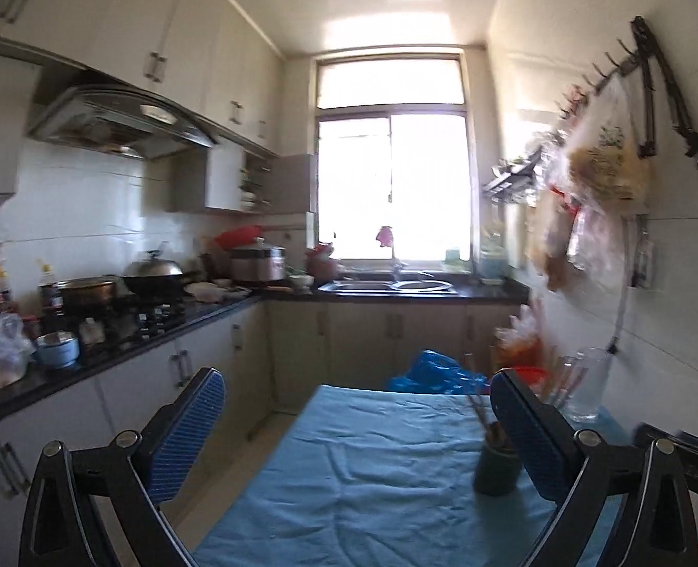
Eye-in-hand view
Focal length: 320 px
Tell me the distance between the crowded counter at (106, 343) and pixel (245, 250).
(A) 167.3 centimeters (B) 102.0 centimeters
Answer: (B) 102.0 centimeters
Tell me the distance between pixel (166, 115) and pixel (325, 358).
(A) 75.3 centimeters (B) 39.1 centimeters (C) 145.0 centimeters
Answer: (C) 145.0 centimeters
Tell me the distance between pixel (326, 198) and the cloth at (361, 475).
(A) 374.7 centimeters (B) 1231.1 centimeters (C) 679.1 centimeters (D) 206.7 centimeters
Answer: (D) 206.7 centimeters
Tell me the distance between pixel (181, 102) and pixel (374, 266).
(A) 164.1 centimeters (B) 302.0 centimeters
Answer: (A) 164.1 centimeters
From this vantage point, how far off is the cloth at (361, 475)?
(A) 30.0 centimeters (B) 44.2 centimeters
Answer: (B) 44.2 centimeters
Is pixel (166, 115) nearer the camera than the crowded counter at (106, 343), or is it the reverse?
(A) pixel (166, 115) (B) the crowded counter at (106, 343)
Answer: (B) the crowded counter at (106, 343)
